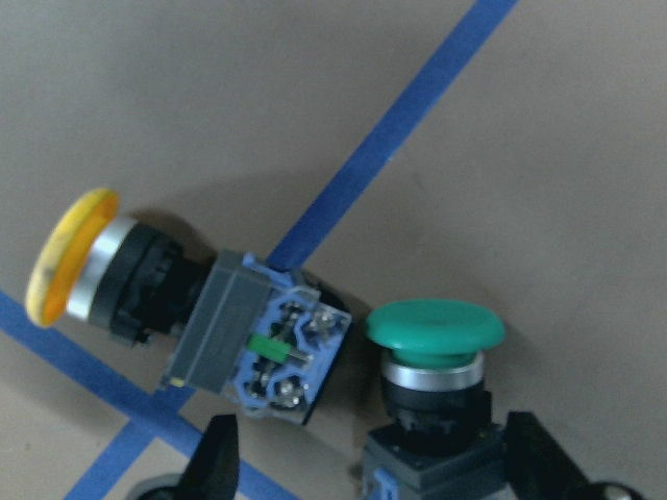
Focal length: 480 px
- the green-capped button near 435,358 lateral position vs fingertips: 1.3cm right
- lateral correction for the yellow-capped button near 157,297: Left
